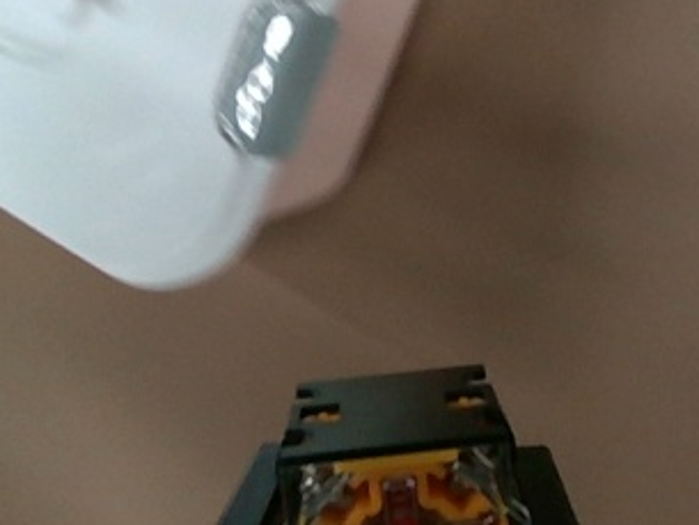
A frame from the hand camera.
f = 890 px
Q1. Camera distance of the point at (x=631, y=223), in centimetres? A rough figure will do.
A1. About 45 cm.

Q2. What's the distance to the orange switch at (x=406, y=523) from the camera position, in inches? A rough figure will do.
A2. Depth: 5 in.

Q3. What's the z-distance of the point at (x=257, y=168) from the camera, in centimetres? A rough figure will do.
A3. About 38 cm from the camera.

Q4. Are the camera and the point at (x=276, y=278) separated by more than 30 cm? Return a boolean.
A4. true

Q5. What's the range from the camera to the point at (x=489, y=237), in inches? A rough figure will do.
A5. I'd estimate 19 in.

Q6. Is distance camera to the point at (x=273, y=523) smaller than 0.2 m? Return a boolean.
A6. true

